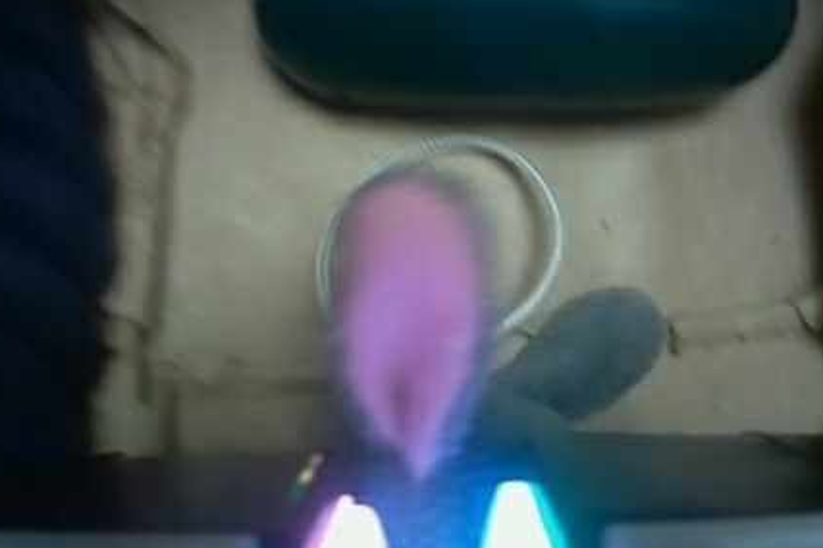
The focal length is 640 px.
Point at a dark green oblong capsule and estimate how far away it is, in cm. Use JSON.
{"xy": [523, 0], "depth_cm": 7.3}
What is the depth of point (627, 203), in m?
0.096
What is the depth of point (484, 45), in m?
0.075
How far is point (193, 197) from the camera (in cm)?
8.5
